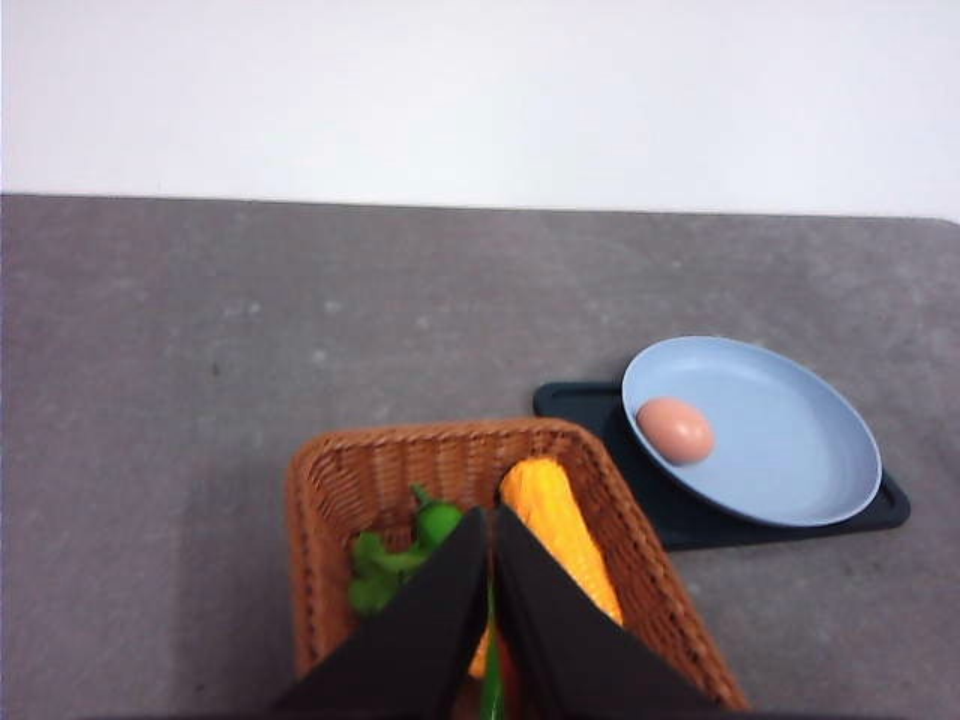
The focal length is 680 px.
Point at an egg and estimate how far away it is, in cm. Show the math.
Location: (678, 431)
Opposite edges: (648, 400), (704, 456)
Size in the image = sqrt((704 - 648)^2 + (456 - 400)^2) = 79 px
True size: about 5.9 cm
Distance from the camera = focal length * true size / size in the image = 680 * 5.9 / 79 = 50.8 cm
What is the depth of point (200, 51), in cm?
64.8
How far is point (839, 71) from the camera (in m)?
0.86
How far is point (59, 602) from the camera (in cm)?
37.0
